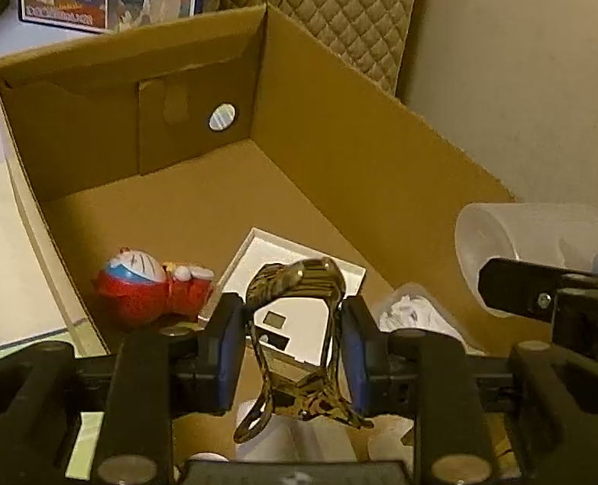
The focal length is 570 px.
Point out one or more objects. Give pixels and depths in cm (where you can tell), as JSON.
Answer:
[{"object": "cup", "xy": [535, 236], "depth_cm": 21.2}, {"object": "white flat card box", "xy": [248, 272]}, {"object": "open cardboard box", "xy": [386, 134], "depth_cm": 35.0}]

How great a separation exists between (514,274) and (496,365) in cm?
10.3

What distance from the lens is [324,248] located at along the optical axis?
0.422m

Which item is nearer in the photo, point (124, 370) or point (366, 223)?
point (124, 370)

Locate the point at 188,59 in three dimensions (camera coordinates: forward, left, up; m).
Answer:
(0.384, 0.079, 0.128)

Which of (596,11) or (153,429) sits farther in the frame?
(596,11)

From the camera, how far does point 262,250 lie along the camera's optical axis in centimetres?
40.6

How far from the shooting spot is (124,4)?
0.543 m

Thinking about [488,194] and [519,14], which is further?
[519,14]

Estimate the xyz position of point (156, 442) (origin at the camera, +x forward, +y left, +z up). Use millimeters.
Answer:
(70, 18, -27)

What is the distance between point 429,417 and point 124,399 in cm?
4.4

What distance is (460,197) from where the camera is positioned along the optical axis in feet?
1.045

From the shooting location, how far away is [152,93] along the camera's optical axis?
1.270 feet

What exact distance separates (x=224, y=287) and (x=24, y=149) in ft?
0.547

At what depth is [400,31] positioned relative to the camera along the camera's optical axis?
0.842 meters

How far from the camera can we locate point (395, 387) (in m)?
0.101

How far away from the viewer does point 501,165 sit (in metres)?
0.882

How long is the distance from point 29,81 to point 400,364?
1.026 feet
